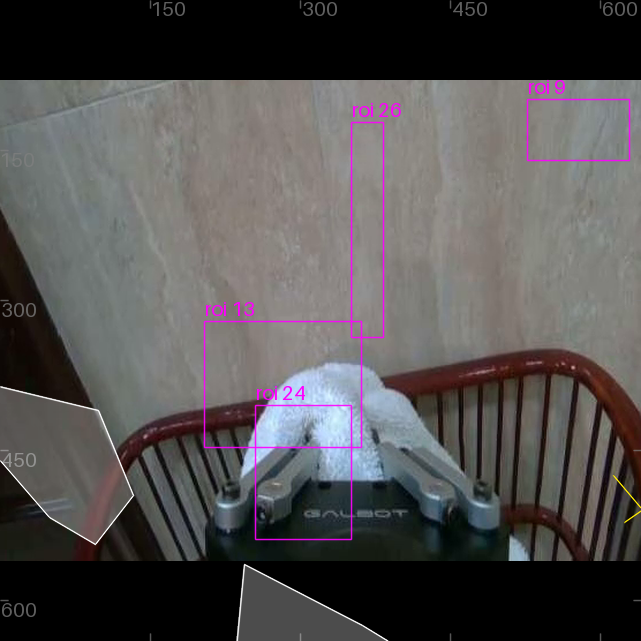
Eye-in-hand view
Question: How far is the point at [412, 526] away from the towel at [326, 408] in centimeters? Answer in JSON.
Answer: {"value_cm": 5.6}

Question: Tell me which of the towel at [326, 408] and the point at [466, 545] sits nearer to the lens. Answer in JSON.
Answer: {"value": "point at [466, 545]"}

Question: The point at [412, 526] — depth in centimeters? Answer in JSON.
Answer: {"value_cm": 12.0}

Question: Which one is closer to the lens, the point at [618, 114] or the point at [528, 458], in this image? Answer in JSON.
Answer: {"value": "point at [618, 114]"}

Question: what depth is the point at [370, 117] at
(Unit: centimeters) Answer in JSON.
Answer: {"value_cm": 24.0}

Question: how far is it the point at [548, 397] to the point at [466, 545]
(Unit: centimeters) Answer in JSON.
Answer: {"value_cm": 23.6}

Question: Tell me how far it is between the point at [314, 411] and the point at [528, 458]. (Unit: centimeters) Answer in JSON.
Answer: {"value_cm": 26.0}

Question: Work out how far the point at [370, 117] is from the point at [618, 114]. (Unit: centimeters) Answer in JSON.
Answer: {"value_cm": 15.6}

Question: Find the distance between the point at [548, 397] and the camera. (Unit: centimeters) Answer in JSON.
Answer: {"value_cm": 30.3}

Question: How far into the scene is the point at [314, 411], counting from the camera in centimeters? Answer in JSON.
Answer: {"value_cm": 16.6}

